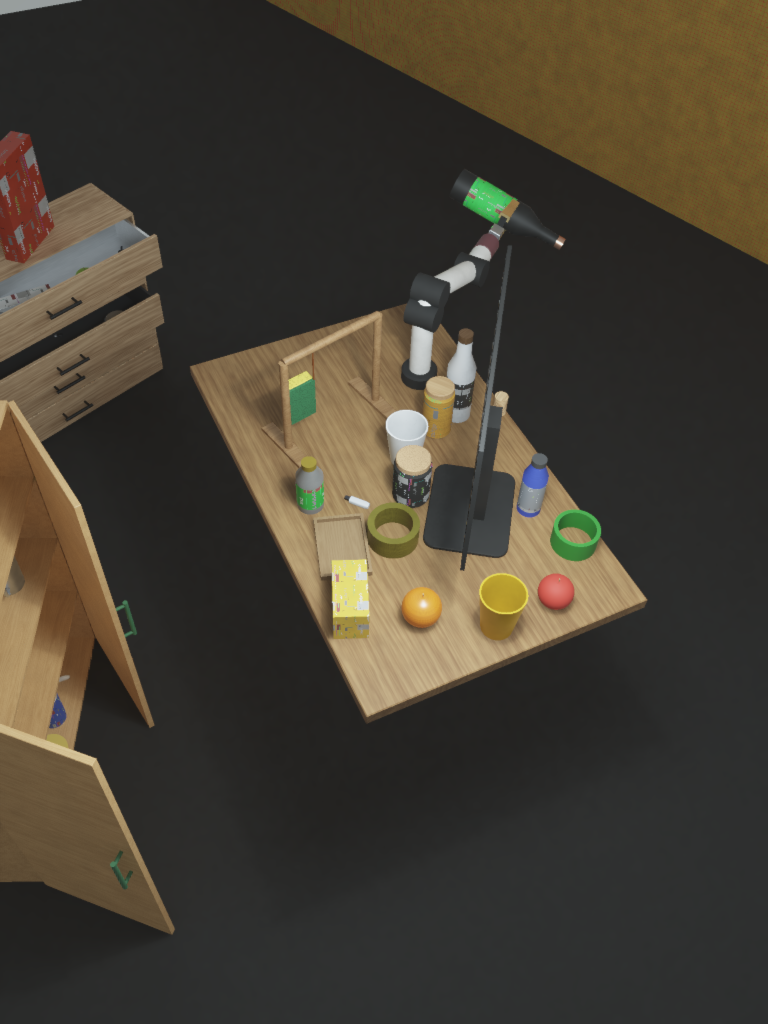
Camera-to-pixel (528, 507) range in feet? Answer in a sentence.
That's 6.6 ft.
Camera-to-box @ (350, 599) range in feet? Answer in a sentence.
That's 5.9 ft.
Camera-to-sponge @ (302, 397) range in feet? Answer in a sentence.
That's 6.7 ft.
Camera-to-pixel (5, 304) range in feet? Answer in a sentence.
That's 9.5 ft.
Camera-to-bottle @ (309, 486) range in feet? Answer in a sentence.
That's 6.4 ft.
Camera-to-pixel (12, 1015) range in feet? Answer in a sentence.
That's 7.4 ft.
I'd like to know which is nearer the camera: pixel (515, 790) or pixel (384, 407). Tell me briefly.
Going with pixel (384, 407).
